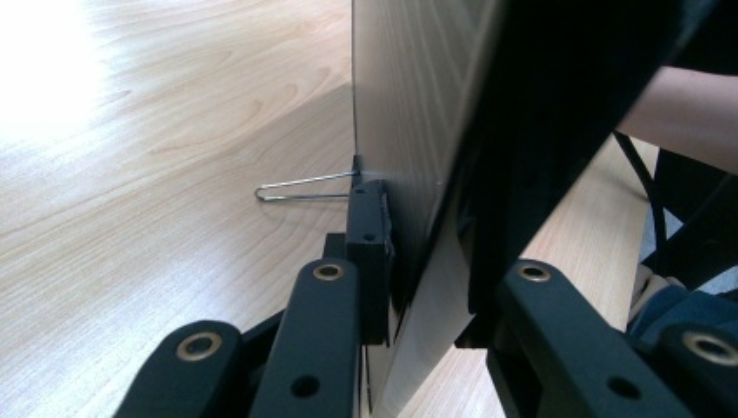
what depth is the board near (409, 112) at 7.6 centimeters, roughly.
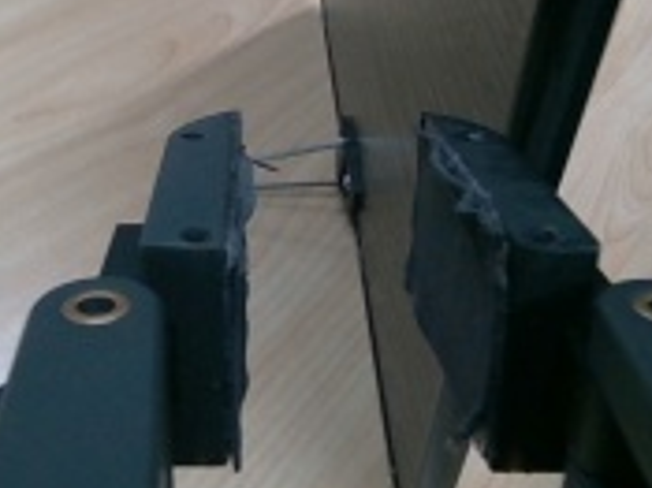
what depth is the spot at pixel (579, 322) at 8.2 centimeters, roughly.
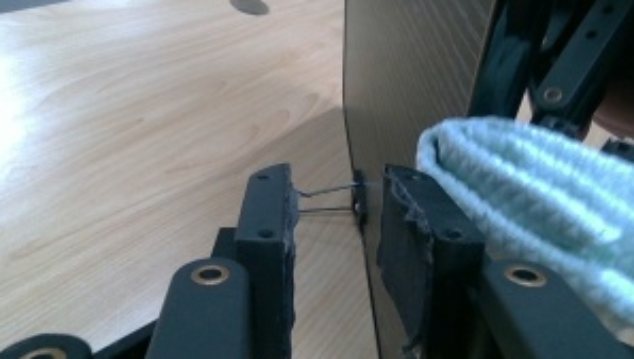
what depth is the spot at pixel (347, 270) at 32.0 centimeters, roughly.
